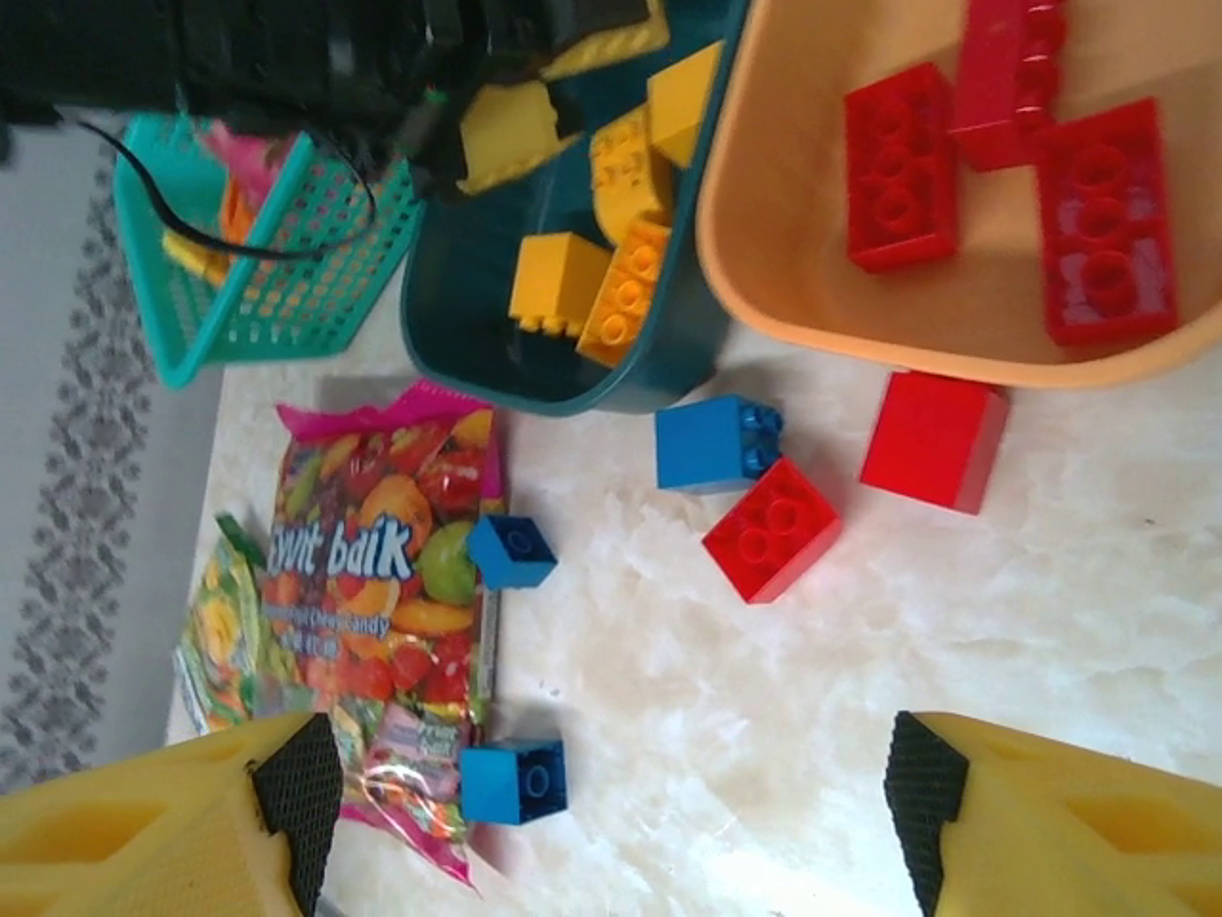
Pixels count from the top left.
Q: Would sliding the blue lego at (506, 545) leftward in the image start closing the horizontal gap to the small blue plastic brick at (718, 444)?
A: No.
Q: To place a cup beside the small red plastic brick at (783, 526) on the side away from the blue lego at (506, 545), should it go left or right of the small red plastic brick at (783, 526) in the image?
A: Right.
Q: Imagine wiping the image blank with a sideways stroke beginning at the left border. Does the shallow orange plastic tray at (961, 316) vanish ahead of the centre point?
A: No.
